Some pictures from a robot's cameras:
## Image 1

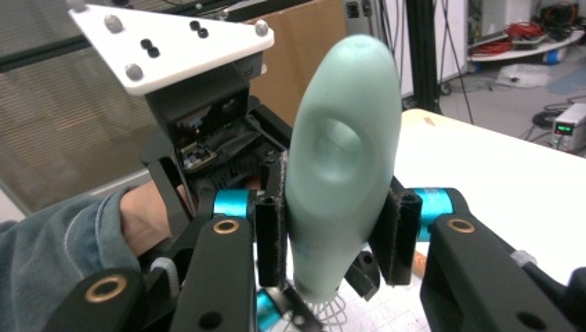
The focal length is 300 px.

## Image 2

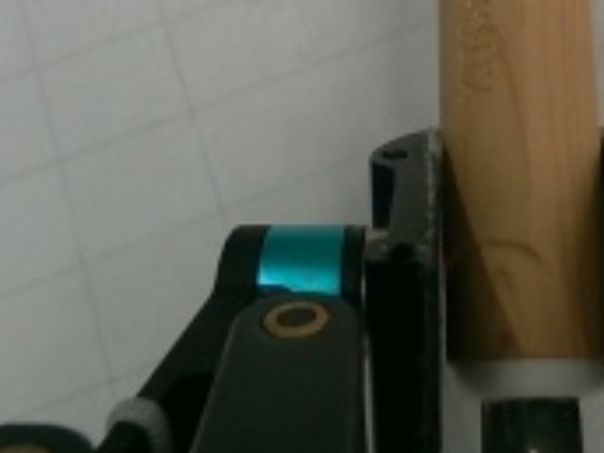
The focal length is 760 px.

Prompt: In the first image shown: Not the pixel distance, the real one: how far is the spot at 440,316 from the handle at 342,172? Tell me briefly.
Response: About 40 mm.

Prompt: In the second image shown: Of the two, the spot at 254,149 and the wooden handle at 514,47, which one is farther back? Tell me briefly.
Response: It's the spot at 254,149.

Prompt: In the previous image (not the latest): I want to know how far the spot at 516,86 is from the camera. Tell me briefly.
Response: Approximately 2098 mm.

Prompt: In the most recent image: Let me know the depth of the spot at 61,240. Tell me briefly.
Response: Around 136 mm.

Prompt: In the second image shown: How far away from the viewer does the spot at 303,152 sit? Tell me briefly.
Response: The spot at 303,152 sits about 131 mm away.

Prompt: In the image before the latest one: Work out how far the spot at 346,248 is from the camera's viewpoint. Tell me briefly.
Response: Somewhere near 89 mm.

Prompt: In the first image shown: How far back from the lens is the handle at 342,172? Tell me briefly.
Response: The camera is 76 mm from the handle at 342,172.

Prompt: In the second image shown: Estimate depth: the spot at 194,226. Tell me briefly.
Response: Roughly 131 mm from the viewpoint.

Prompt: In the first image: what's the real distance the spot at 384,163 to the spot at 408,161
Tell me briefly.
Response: Close to 471 mm.

